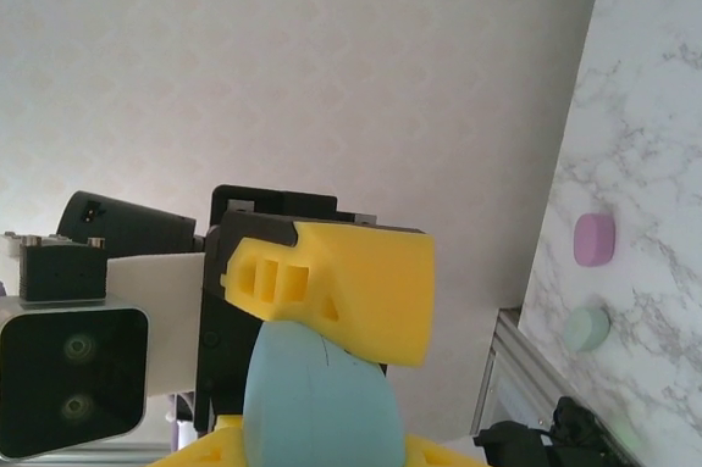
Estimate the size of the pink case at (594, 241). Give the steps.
Real size ≈ 5.7 cm
Edges: (594, 213), (594, 266)
Size in the image = 266 − 213 = 53 px
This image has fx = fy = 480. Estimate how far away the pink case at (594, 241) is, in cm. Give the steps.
Depth = focal length × real size / size in the image = 480 × 5.7 / 53 = 51.6 cm
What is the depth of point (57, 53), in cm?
58.6
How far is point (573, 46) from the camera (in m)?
0.65
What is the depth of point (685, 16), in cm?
43.8
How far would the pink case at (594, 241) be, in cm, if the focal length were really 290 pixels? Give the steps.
Depth = focal length × real size / size in the image = 290 × 5.7 / 53 = 31.2 cm
